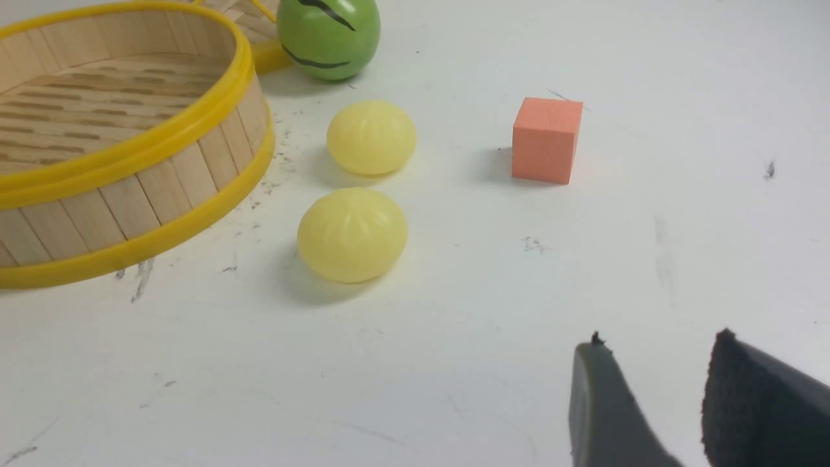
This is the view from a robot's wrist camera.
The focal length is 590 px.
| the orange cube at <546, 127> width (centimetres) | 3.5 |
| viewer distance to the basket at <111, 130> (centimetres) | 36.0 |
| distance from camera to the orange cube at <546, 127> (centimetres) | 32.7 |
